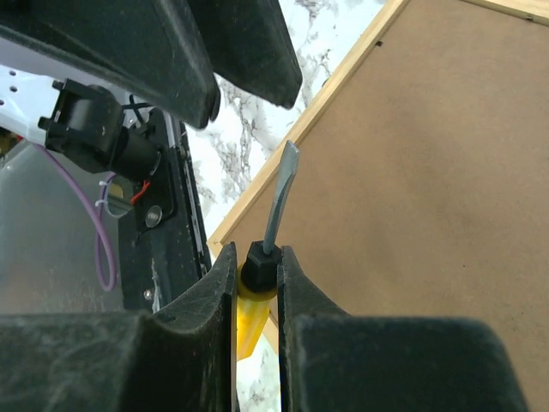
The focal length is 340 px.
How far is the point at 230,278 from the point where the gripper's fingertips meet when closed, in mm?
46

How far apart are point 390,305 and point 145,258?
31.4 centimetres

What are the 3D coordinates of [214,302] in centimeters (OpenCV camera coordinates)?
(-1.6, 2.4, 8.6)

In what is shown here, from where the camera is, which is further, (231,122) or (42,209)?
(42,209)

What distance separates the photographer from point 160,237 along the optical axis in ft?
1.42

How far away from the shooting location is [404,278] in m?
0.25

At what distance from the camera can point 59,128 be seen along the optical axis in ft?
1.15

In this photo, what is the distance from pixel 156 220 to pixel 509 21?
413 mm

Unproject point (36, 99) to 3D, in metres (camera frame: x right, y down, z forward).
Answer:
(-0.250, -0.113, 0.345)

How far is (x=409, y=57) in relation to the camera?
0.28m

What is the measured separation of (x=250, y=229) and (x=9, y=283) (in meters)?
0.54

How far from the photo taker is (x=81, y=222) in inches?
21.17

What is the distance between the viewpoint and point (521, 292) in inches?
8.16

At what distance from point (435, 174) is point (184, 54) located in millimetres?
225

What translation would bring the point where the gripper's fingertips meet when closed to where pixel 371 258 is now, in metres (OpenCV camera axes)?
(0.081, 0.021, 0.120)

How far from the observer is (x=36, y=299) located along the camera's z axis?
0.54 metres

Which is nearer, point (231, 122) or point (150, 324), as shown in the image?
point (150, 324)

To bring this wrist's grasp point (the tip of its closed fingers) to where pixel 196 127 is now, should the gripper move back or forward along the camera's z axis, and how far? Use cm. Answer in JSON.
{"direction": "back", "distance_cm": 6.2}

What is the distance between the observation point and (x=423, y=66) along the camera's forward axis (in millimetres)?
276

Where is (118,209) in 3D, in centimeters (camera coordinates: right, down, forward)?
(-23.7, 0.1, 49.9)

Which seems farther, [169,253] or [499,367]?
[169,253]

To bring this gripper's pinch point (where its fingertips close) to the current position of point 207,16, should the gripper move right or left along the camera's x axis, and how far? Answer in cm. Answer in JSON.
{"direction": "left", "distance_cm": 1.9}

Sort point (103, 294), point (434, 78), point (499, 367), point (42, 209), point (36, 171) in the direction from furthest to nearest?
point (36, 171)
point (42, 209)
point (103, 294)
point (434, 78)
point (499, 367)

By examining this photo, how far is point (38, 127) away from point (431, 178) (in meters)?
0.38

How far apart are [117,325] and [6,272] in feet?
2.52

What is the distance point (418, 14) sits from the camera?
289mm

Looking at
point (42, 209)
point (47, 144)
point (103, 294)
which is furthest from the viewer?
point (42, 209)
